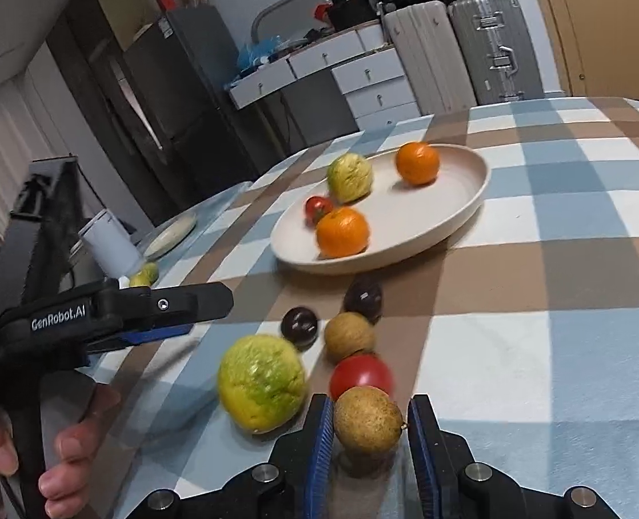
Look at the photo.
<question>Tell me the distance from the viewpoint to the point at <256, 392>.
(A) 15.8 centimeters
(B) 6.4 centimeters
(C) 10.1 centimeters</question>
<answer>A</answer>
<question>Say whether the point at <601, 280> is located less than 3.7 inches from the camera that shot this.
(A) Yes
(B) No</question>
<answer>B</answer>
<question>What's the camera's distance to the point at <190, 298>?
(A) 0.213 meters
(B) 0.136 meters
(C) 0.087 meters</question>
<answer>A</answer>
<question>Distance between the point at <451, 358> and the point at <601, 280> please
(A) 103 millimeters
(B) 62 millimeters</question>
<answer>A</answer>
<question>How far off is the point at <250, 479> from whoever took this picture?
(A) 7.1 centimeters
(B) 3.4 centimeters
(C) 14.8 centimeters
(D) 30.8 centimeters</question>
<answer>A</answer>
